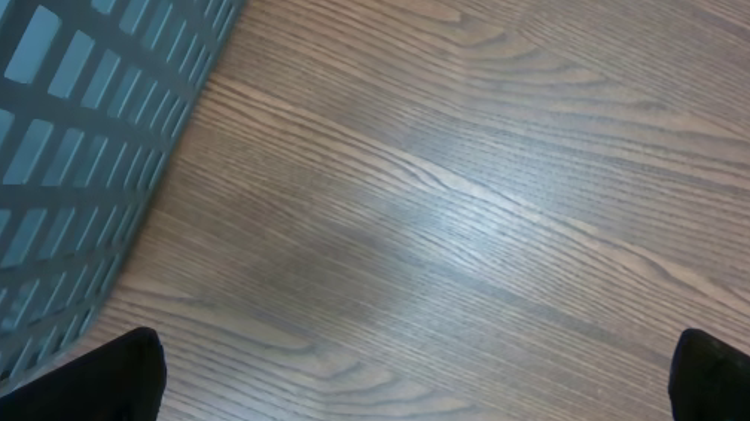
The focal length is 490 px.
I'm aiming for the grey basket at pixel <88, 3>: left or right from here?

Left.

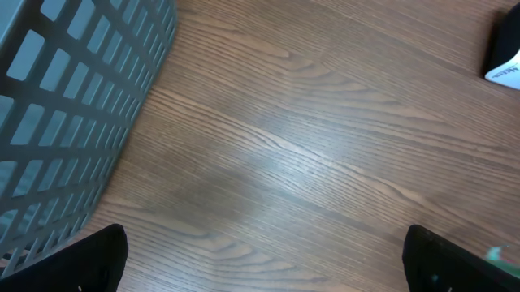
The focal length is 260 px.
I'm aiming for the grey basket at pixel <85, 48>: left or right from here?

Left.

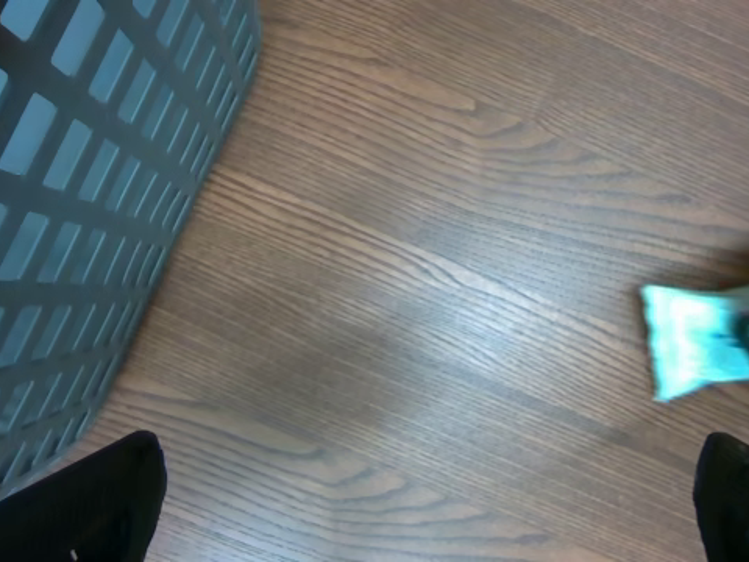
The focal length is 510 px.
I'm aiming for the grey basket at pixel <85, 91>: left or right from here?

Left.

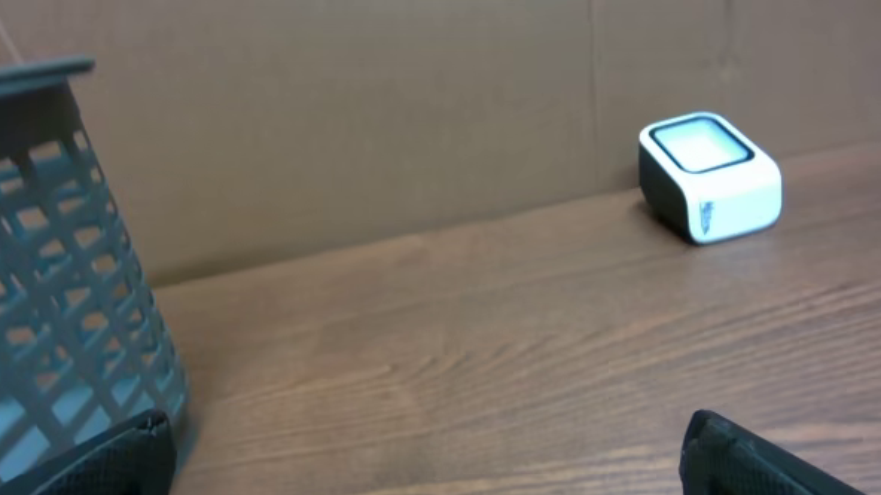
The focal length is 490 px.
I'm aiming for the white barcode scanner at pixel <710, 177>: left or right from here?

Right.

